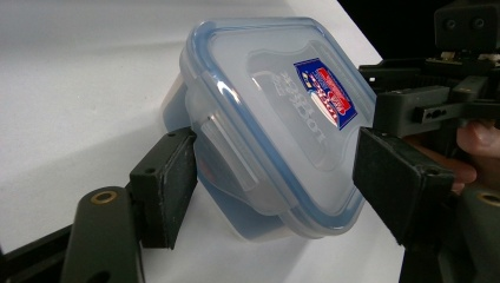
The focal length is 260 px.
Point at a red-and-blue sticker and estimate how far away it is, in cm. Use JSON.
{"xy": [328, 94], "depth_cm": 12.8}
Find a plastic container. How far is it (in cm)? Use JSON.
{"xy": [280, 96], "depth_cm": 10.4}
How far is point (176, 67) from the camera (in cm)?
15.0
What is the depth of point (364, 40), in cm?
40.6
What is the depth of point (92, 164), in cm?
10.1
